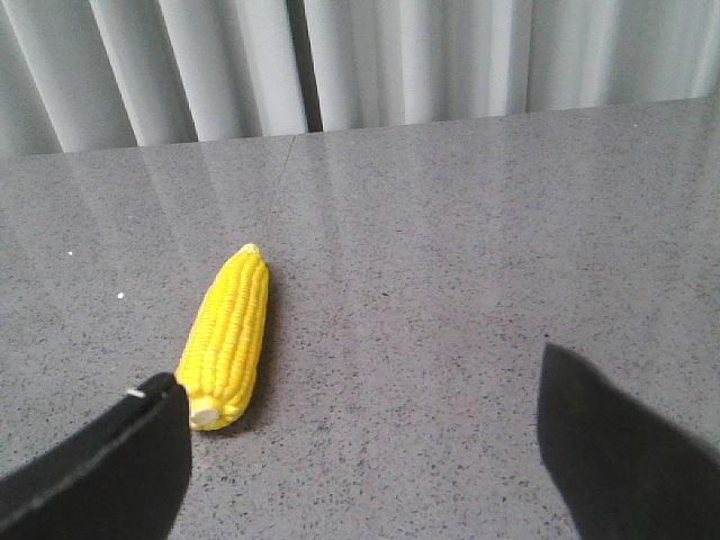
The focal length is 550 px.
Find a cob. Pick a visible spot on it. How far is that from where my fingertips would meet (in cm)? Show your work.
Where the fingertips would meet: at (370, 408), depth ≈ 11.7 cm
Cob: at (216, 371), depth ≈ 33.4 cm
Forward = object depth - fingertip depth = 33.4 - 11.7 = 21.7 cm
Right of the fingertips ≈ -8.7 cm
Down from the fingertips ≈ 3.7 cm
Straight-line distance = sqrt(forward^2 + right^2 + down^2) = sqrt(21.7^2 + (-8.7)^2 + 3.7^2) = 23.7 cm
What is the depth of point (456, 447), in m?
0.324
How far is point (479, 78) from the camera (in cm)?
70.7
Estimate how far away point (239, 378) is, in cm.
33.6
